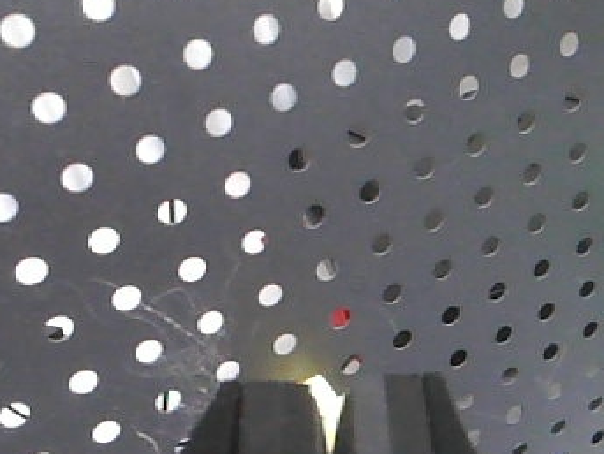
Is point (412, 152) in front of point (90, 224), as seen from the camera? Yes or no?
no

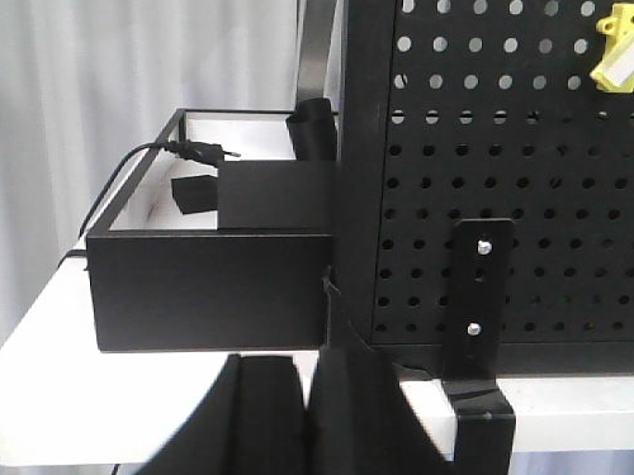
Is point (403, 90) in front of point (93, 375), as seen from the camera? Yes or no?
yes

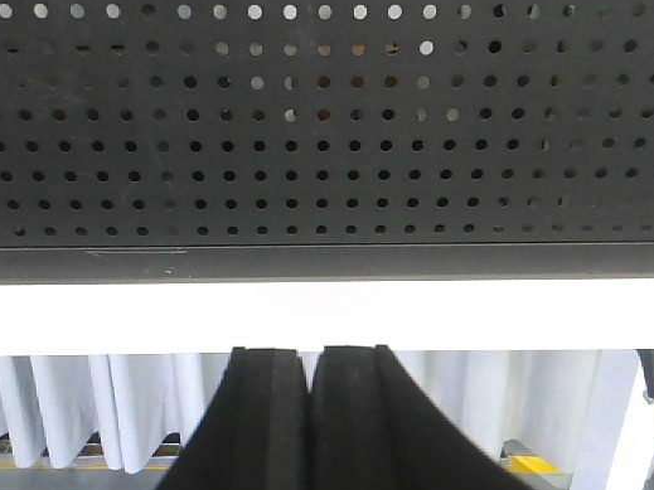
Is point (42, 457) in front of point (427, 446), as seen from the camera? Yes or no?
no

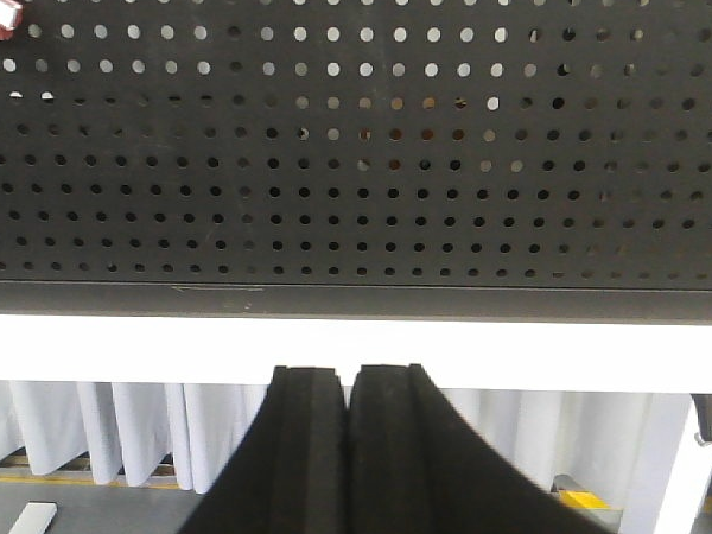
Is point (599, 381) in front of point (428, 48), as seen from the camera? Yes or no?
no

